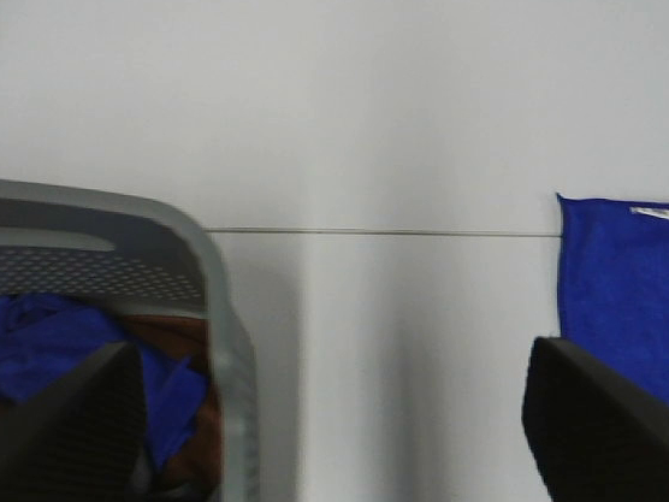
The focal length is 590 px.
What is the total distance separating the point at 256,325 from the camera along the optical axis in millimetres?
445

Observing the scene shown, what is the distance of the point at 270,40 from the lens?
1.687ft

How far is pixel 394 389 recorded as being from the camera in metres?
0.43

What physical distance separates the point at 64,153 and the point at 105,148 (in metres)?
0.03

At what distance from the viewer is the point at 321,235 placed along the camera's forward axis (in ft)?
1.53

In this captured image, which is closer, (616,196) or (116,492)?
(116,492)

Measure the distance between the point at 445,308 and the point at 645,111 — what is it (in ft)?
0.78

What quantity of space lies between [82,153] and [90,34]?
0.12 metres

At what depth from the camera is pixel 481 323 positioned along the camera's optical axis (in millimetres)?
443

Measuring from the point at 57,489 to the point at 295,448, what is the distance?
0.35 metres

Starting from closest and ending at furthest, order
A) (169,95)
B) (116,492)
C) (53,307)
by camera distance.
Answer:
(116,492) → (53,307) → (169,95)

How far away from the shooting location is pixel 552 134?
0.48 meters

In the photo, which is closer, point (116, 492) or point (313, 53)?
point (116, 492)

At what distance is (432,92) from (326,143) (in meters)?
0.10

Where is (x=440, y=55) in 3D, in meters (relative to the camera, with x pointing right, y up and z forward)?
(0.092, 0.168, 0.508)

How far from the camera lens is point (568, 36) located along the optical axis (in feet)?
1.67

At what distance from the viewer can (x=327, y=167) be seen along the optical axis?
480 mm

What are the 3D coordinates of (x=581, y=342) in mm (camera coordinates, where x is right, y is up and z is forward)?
(180, -66, 438)

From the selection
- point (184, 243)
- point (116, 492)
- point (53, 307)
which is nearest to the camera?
point (116, 492)

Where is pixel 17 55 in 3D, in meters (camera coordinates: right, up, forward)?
(-0.273, 0.168, 0.509)

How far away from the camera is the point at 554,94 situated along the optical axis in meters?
0.49

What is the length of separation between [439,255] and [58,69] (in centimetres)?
35.7
